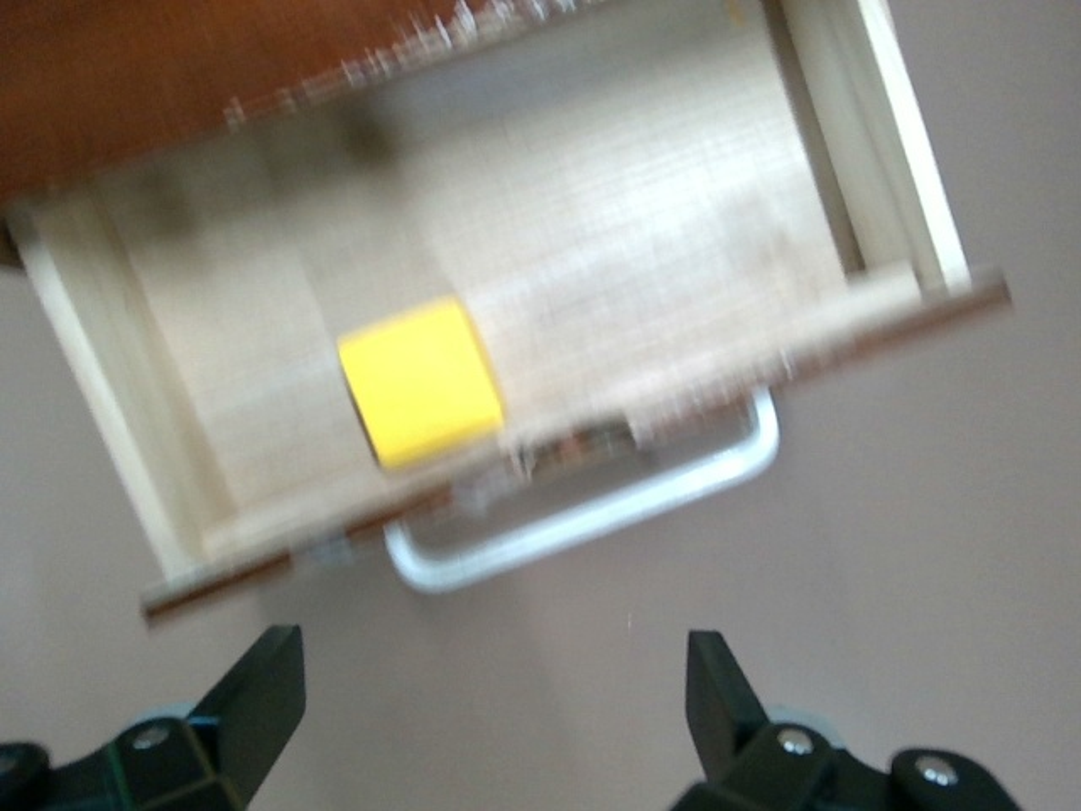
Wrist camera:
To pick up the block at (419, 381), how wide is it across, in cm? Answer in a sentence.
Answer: From the image, the width of the block at (419, 381) is estimated at 5.1 cm.
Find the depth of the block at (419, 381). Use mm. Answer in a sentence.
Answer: The block at (419, 381) sits 243 mm from the camera.
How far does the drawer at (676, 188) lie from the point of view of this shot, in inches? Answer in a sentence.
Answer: The drawer at (676, 188) lies at roughly 11.3 in from the camera.
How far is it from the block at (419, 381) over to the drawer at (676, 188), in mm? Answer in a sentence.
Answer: A string stretched from the block at (419, 381) to the drawer at (676, 188) would measure 143 mm.
